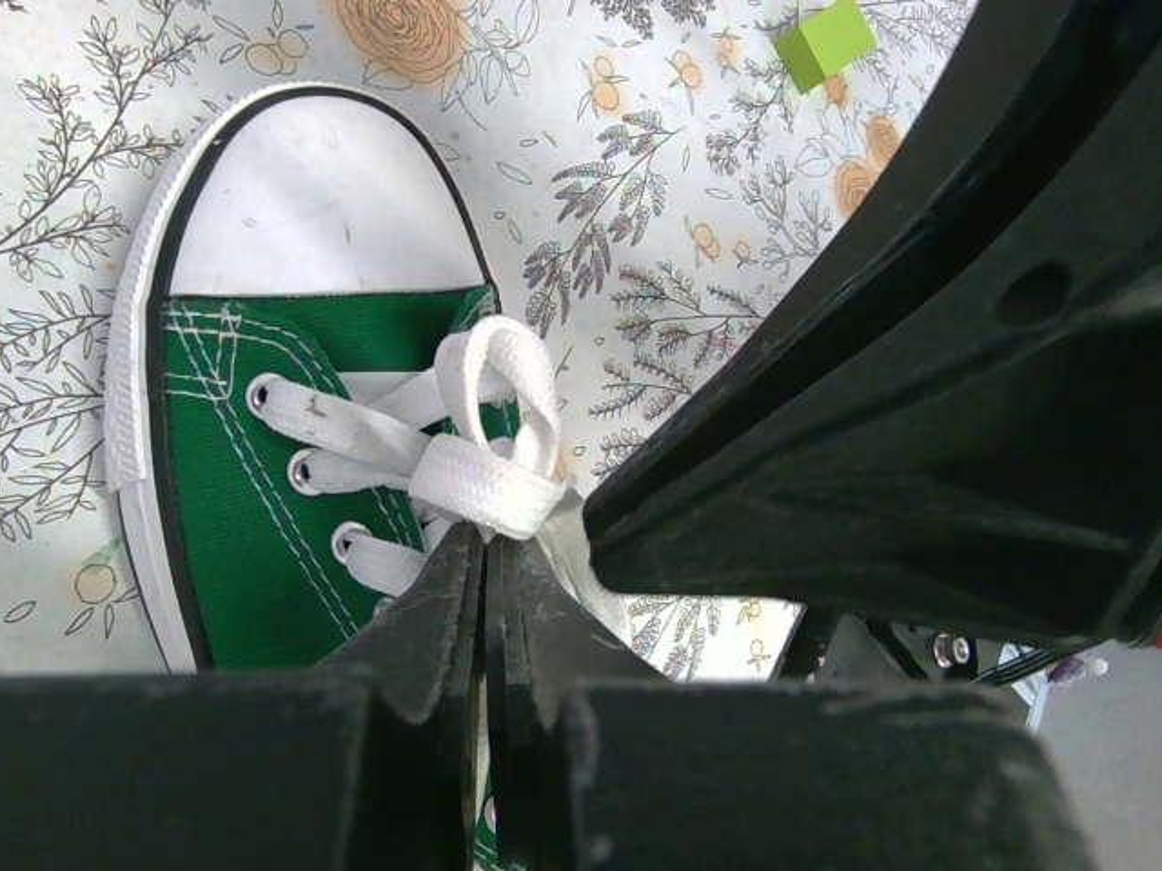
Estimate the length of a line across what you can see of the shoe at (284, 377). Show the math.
True size ≈ 9.4 cm
Endpoints: (107, 475), (486, 267)
Size in the image = √((486 − 107)² + (475 − 267)²) = 432 px
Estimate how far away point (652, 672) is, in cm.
7.8
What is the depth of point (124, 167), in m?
0.18
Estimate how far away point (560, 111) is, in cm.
26.0
